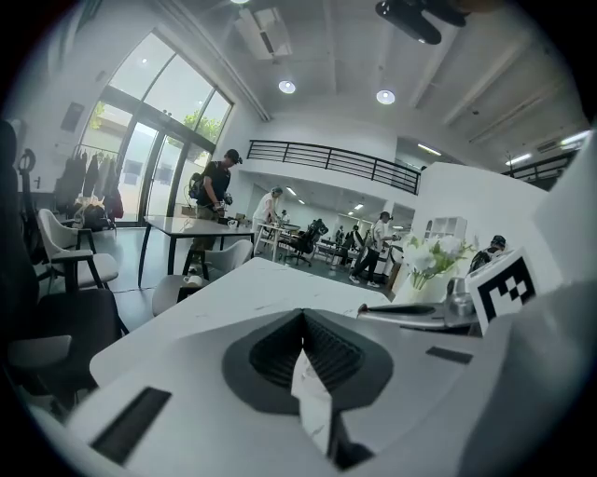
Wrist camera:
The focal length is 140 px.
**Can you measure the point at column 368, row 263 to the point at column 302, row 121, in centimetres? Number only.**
537

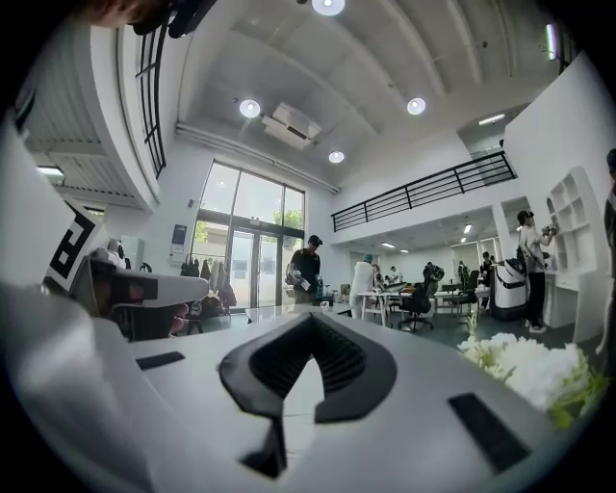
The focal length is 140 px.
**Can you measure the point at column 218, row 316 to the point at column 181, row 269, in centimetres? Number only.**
145

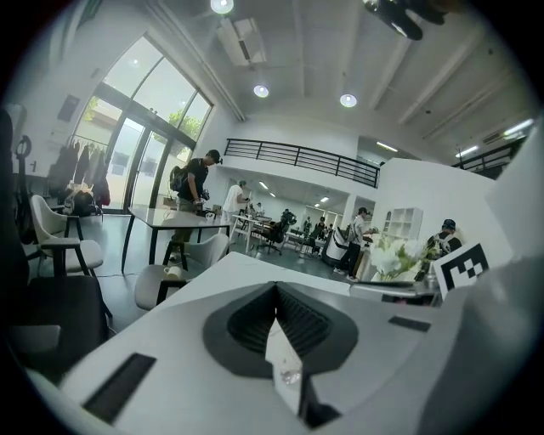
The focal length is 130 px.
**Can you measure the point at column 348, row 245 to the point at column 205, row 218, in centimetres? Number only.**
357

